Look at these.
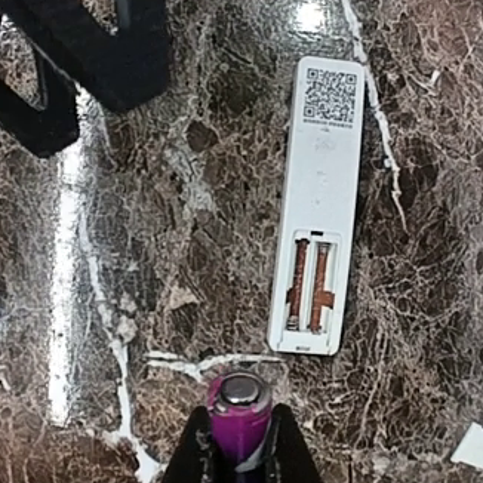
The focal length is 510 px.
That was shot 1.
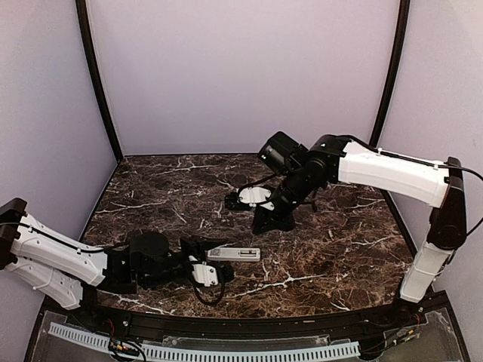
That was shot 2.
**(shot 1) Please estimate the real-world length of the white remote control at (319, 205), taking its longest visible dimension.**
14.9 centimeters

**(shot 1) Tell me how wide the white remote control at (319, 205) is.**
3.6 centimeters

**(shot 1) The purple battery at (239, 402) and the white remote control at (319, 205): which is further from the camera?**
The white remote control

